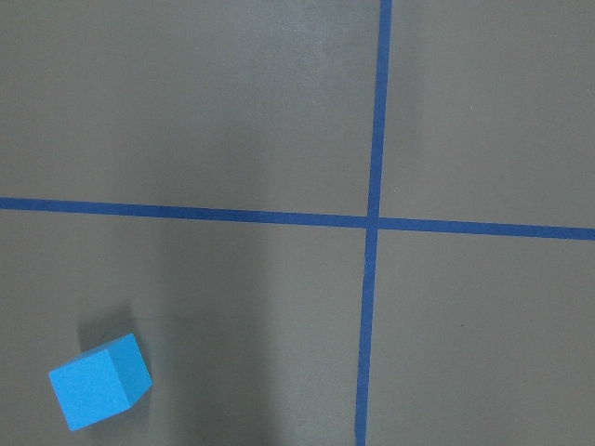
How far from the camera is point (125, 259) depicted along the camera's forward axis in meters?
0.372

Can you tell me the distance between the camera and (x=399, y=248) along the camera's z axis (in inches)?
14.52

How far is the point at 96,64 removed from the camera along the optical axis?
370mm

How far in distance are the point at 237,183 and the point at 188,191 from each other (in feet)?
0.142

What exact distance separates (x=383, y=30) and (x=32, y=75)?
30.6 centimetres

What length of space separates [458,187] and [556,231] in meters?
0.092

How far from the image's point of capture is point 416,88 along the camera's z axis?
36.7 centimetres

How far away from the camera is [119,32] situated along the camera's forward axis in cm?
36.9

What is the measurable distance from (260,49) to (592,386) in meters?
0.408

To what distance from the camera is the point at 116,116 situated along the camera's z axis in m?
0.370

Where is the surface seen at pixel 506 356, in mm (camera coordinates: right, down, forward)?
(180, 116, 369)

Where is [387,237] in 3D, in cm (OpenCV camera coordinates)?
(7.7, 1.4, 36.9)

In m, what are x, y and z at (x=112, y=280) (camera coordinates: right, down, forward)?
(-0.161, 0.051, 0.372)

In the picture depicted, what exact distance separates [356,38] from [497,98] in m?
0.131

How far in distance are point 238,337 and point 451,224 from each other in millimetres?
208

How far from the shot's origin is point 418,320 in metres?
0.370

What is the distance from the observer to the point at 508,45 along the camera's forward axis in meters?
0.365

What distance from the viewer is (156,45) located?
369mm
